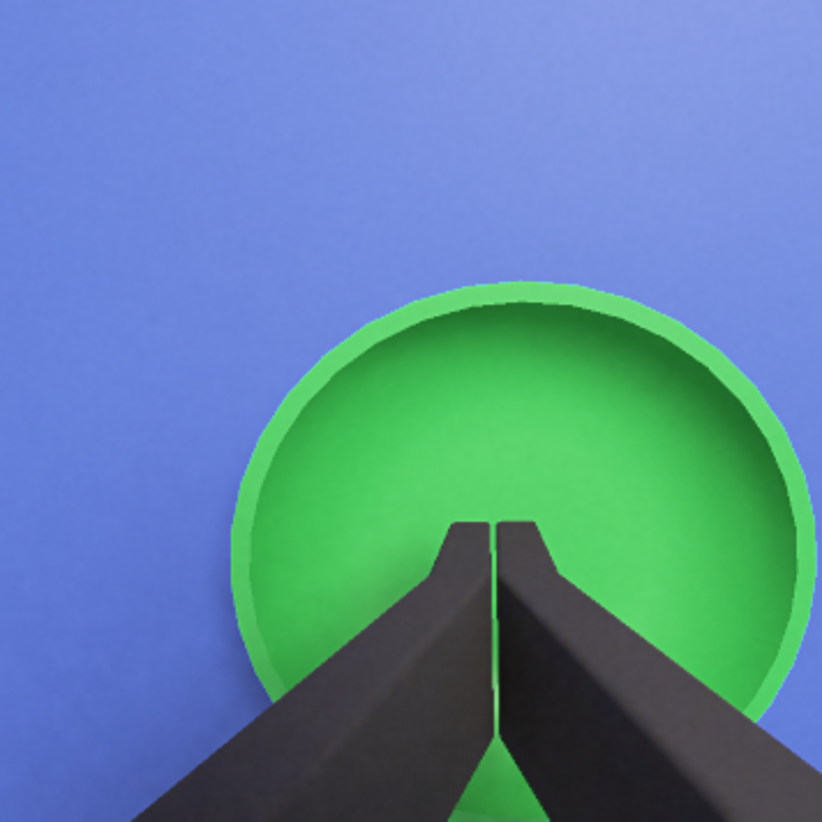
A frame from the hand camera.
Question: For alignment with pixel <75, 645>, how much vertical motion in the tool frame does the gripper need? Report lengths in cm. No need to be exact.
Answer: Moving 3 cm down aligns it.

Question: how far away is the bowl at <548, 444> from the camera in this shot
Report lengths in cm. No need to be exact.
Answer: The bowl at <548, 444> sits about 16 cm away.

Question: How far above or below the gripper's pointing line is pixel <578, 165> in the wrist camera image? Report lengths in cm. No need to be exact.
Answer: Nudge it 6 cm up.

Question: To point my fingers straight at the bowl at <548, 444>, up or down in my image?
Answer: Up, in the image.

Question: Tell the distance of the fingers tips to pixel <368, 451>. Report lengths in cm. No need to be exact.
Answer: The gap is 4 cm.

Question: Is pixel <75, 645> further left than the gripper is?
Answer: yep

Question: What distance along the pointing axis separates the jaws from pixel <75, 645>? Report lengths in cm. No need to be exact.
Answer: Roughly 4 cm.

